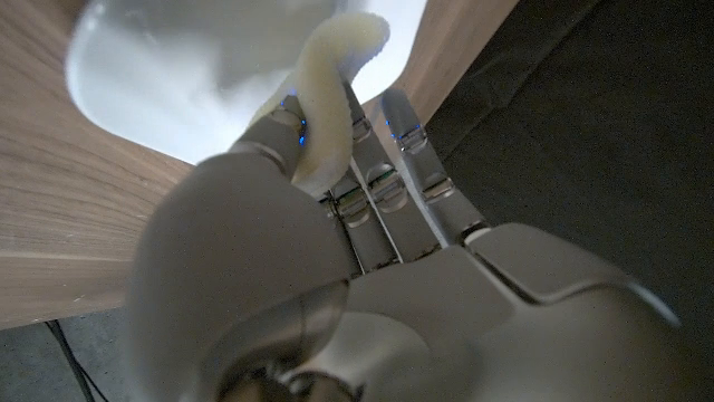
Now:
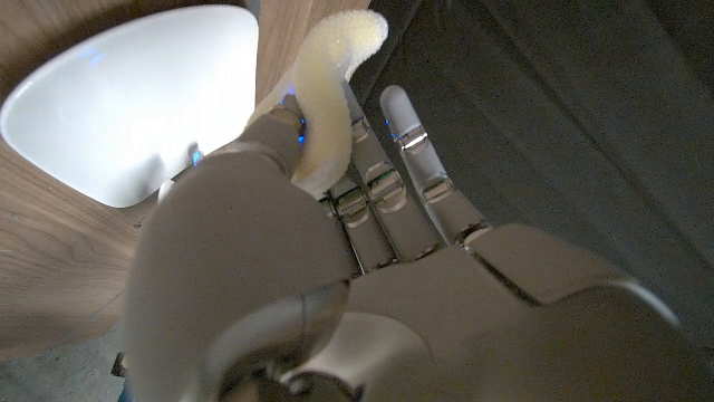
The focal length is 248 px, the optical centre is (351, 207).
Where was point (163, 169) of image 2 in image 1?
hidden
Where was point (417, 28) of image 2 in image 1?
out of view
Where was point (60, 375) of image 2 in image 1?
hidden
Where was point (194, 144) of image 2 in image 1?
hidden
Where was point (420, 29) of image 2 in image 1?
out of view
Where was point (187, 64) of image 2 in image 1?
out of view
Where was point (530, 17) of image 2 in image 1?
out of view
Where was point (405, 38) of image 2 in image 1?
out of view
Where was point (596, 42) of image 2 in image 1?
out of view
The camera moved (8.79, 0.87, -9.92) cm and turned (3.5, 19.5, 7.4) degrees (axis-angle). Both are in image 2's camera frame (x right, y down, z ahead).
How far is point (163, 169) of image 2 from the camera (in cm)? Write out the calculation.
In image 1: hidden, so can't triangulate
Depth ~ 33.0 cm
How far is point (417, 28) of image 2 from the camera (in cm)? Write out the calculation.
In image 1: out of view, so can't triangulate
Depth ~ 43.6 cm
